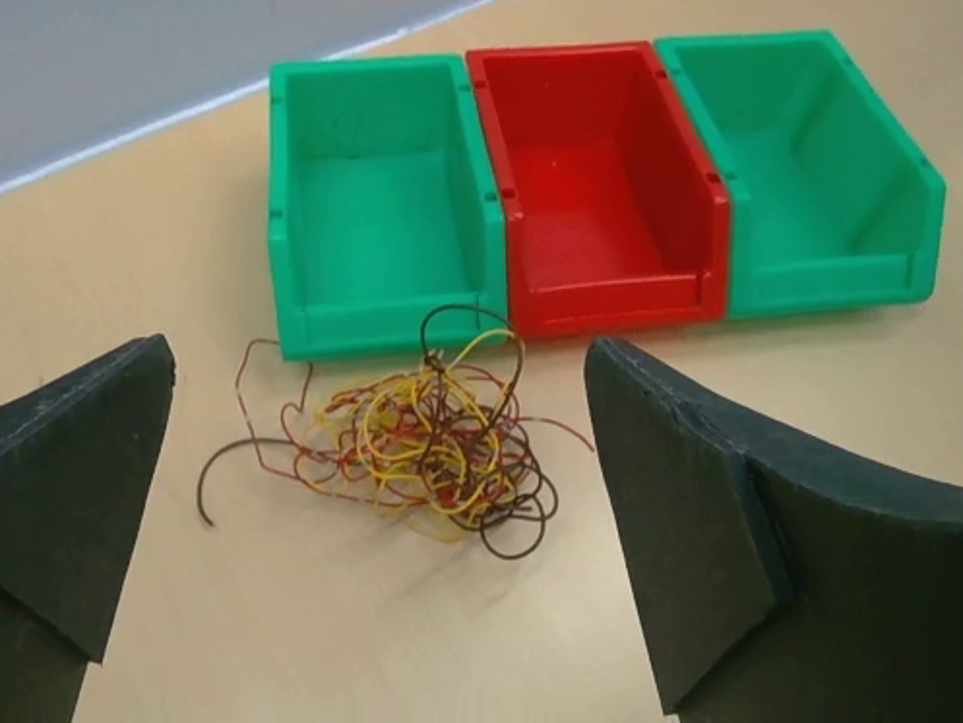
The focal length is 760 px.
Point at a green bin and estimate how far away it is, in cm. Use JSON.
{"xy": [372, 210], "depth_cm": 49.1}
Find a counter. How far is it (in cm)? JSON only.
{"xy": [72, 297], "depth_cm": 45.2}
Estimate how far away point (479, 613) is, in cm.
34.4
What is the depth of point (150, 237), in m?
0.481
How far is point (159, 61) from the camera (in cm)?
51.9
